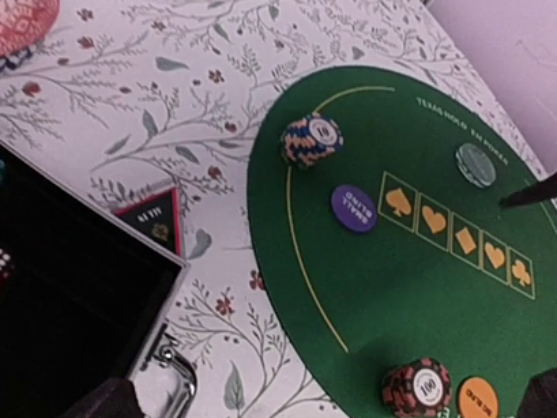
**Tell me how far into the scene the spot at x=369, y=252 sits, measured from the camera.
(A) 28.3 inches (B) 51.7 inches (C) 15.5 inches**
C

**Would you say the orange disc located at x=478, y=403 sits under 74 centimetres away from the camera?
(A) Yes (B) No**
A

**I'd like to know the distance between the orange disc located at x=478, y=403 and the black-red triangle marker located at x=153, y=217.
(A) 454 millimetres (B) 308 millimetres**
B

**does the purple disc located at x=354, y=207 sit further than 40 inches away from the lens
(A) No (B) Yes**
A

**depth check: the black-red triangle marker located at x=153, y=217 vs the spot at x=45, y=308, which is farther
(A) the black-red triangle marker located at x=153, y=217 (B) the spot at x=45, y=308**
A

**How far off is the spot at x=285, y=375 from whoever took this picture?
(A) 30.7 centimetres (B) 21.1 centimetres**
A

